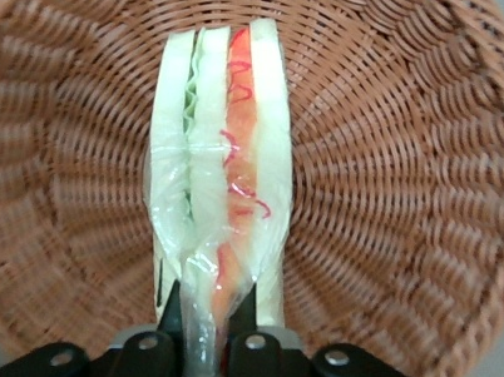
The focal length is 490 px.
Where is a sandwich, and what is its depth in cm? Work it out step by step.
Pixel: (222, 168)
Edge pixels: (155, 235), (288, 228)
Apparent size = √((288 - 155)² + (235 - 228)²) = 133 px
Physical size ≈ 4.2 cm
Depth = focal length · physical size / apparent size = 490 · 4.2 / 133 = 15.5 cm
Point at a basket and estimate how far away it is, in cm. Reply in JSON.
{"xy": [413, 93], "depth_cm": 26.0}
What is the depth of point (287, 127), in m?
0.169
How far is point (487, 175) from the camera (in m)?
0.237
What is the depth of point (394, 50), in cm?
25.5
